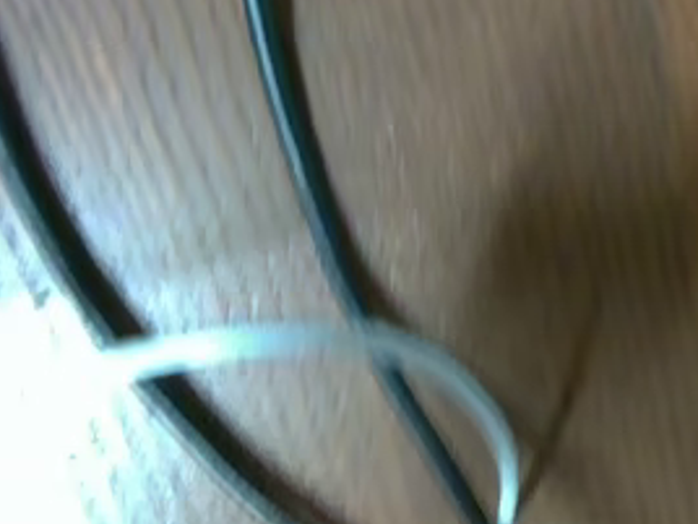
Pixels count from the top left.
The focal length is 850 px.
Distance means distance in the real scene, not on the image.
Work out how far the spot at (535,53) is from the spot at (386,319). approx 0.055 m
What's the camera depth reading for the spot at (191,439)? 0.162 m from the camera.
Is the spot at (204,282) more distant from the camera than 0.071 m? Yep.
Estimate, in the real 3D scene, the distance from the spot at (191,439) to the spot at (92,82). It's about 0.063 m.
